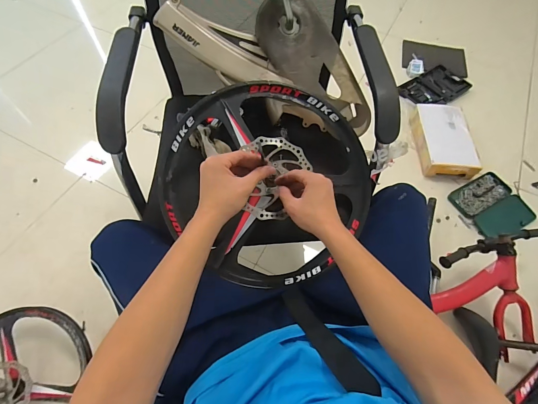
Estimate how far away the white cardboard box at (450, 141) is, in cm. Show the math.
Edges: (445, 105), (445, 175)
Actual size ≈ 30.4 cm
Size in the image = 175 - 105 = 70 px
Focal length ≈ 300 px
Distance from the camera = focal length × actual size / size in the image = 300 × 30.4 / 70 = 130.3 cm
